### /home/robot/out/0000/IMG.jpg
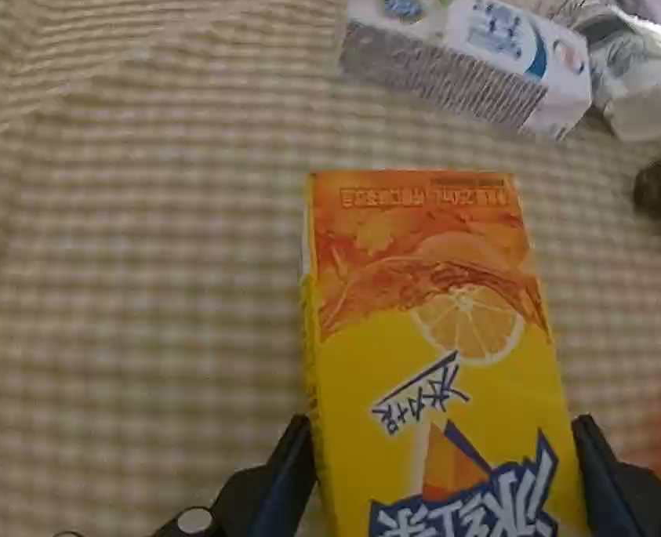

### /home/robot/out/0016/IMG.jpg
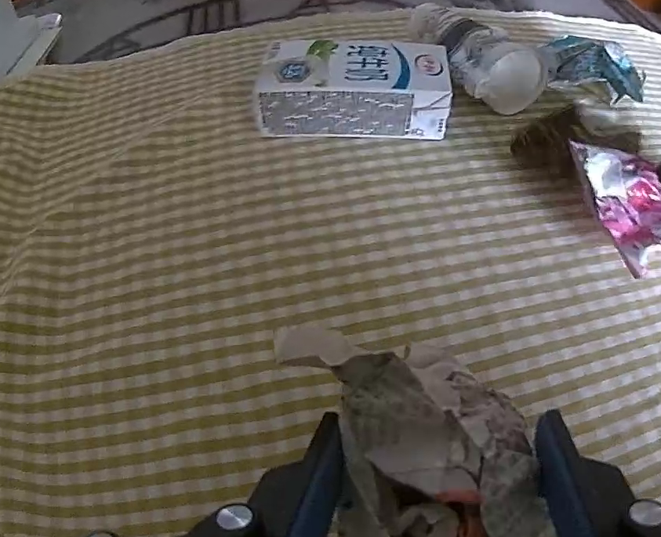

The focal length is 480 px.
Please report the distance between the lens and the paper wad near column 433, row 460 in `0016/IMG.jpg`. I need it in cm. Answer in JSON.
{"value_cm": 9.9}
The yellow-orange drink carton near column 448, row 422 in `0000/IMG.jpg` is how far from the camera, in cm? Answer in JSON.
{"value_cm": 9.3}
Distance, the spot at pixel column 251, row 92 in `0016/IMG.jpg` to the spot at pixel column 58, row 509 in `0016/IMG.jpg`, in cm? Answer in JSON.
{"value_cm": 26.6}
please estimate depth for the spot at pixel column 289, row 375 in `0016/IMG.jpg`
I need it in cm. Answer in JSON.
{"value_cm": 20.3}
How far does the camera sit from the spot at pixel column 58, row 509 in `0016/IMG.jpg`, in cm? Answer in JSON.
{"value_cm": 17.3}
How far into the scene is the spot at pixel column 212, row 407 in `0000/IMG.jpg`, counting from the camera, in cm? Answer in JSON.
{"value_cm": 14.2}
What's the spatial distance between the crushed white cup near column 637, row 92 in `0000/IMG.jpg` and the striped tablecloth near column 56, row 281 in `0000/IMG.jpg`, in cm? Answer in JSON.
{"value_cm": 25.5}
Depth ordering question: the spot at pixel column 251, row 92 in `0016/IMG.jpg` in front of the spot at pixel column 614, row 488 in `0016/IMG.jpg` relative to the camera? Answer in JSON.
{"value": false}
